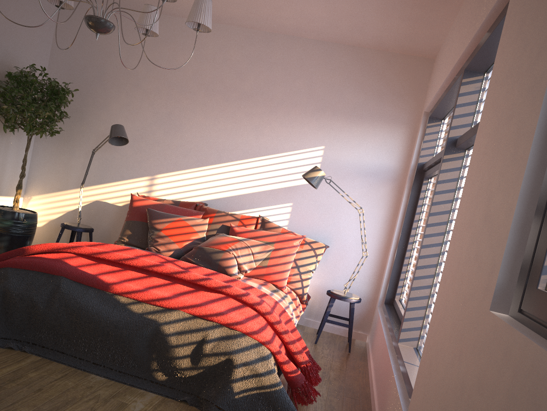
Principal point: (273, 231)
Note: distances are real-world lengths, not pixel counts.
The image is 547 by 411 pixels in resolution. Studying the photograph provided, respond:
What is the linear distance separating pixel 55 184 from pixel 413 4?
4.17 meters

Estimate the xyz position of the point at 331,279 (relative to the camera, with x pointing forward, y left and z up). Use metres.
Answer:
(4.91, -0.60, -0.50)

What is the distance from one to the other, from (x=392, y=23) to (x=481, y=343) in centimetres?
350

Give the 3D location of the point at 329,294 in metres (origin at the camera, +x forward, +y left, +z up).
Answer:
(4.42, -0.53, -0.59)

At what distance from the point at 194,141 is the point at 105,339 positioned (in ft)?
9.27

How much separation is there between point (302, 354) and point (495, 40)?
208cm

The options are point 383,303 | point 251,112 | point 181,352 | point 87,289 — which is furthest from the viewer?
point 251,112

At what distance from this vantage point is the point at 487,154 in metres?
1.71

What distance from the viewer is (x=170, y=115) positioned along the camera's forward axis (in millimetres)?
5155

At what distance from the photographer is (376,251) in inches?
190

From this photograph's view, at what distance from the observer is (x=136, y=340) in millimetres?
2768

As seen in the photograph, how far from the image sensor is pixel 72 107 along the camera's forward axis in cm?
535

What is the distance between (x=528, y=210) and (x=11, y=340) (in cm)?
290

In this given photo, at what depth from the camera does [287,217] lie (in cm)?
497

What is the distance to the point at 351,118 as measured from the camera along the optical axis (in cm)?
483

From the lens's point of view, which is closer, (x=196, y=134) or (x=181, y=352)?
(x=181, y=352)

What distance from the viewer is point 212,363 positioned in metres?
2.67

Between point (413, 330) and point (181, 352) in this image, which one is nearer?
point (181, 352)

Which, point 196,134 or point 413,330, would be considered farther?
point 196,134

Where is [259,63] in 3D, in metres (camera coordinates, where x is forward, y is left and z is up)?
(4.97, 0.15, 1.76)

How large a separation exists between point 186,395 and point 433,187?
2.63 meters

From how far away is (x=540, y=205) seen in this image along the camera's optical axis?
1239 millimetres

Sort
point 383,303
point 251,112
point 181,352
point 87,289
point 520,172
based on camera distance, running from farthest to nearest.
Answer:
point 251,112 → point 383,303 → point 87,289 → point 181,352 → point 520,172
